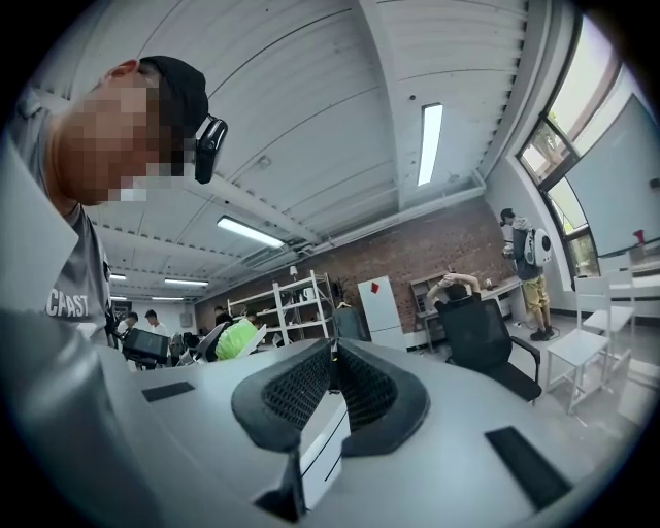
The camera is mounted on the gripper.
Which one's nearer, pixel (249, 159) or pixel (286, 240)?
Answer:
Pixel (249, 159)
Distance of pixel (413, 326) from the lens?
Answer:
Approximately 2.63 m
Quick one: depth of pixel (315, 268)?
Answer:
Approximately 3.65 m
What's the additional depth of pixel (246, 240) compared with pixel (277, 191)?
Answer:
Approximately 0.93 m
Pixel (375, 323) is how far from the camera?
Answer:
Approximately 2.38 m
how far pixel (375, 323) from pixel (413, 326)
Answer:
Approximately 0.88 m
